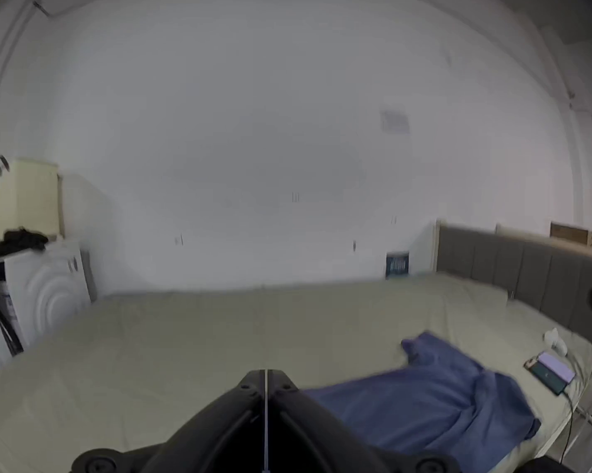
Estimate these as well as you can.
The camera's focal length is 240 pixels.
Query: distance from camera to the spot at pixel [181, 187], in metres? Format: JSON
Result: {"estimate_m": 1.154}
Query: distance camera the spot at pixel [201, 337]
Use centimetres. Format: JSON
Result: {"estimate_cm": 64.3}
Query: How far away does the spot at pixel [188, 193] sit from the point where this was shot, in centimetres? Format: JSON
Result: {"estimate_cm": 116.5}
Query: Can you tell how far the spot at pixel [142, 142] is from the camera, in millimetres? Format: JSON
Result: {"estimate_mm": 1086}
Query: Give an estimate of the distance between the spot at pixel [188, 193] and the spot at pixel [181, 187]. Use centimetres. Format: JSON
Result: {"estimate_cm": 5.5}
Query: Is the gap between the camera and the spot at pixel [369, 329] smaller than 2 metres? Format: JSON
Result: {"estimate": true}
